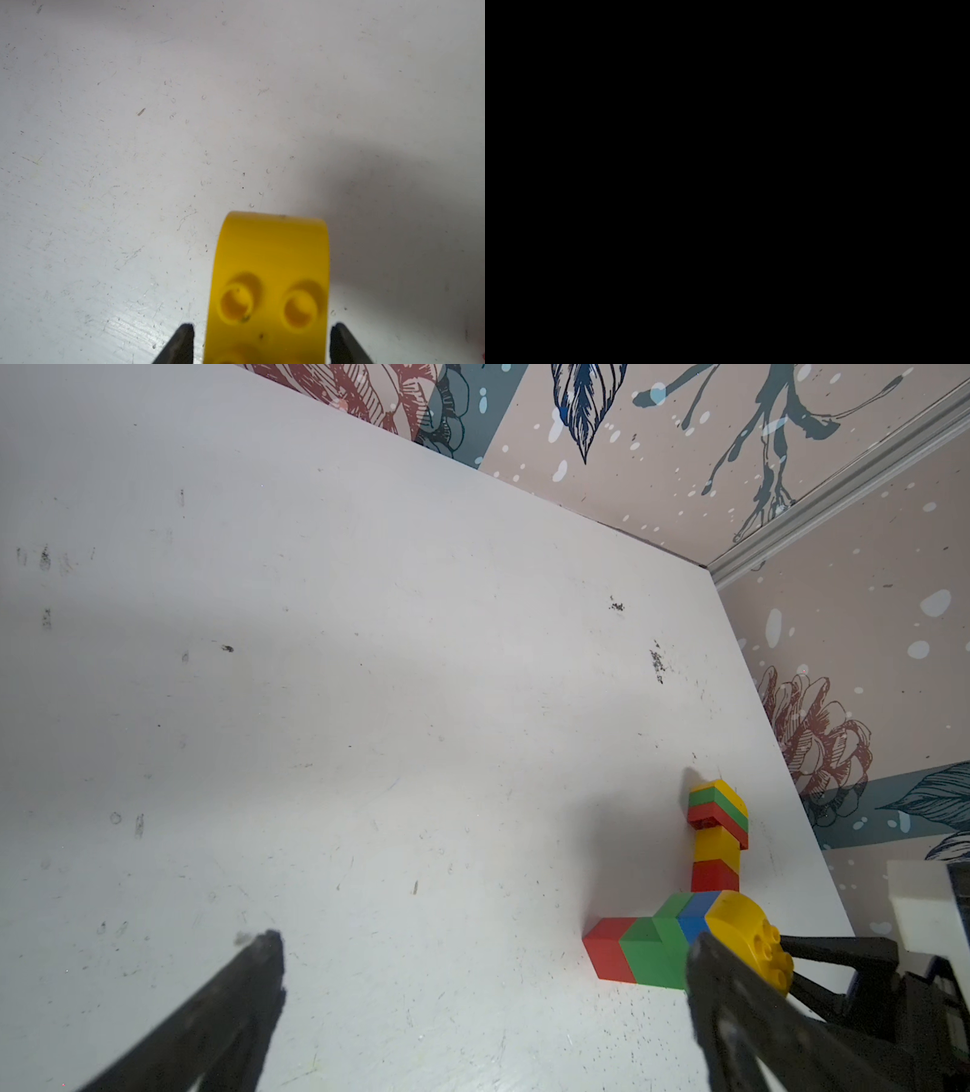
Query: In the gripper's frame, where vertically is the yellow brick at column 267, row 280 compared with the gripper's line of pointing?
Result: Up: 3.5 cm
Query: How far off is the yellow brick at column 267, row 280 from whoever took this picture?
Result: 7.1 cm
